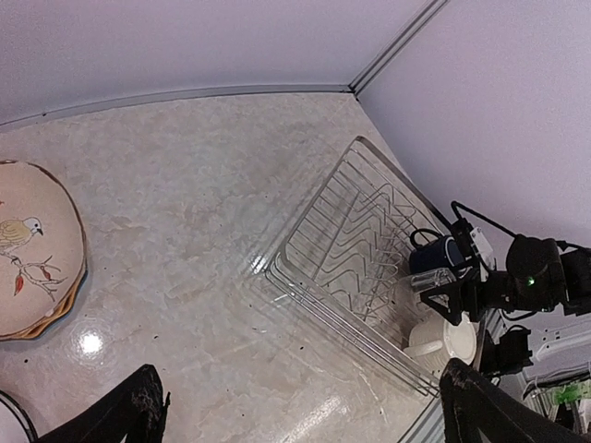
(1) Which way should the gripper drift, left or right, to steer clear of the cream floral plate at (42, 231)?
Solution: right
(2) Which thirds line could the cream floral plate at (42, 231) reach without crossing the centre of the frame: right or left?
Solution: left
